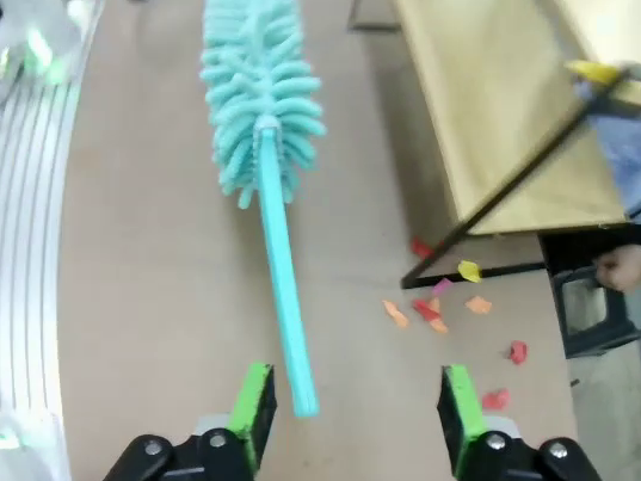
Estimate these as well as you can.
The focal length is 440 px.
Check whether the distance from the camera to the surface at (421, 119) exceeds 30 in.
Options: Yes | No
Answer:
No
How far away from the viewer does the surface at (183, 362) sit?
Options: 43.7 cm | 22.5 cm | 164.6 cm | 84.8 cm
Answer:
43.7 cm
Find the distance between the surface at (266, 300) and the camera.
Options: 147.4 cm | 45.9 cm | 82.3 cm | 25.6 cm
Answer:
45.9 cm
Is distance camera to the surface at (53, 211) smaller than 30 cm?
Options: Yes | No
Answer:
No
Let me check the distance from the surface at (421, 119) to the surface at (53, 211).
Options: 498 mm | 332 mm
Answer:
498 mm
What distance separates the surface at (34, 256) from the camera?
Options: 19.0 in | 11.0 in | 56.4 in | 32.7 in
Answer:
19.0 in
